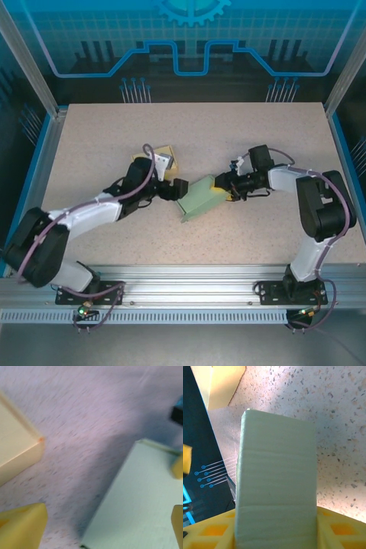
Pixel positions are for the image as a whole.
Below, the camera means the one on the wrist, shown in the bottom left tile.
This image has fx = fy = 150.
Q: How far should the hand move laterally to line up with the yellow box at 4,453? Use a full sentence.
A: The horizontal offset in the image from the tool tip to the yellow box at 4,453 is 108 millimeters left.
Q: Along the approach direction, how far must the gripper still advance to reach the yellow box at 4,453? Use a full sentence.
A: Only counting the approach direction, the yellow box at 4,453 is forward of the fingertip plane by 67 millimeters.
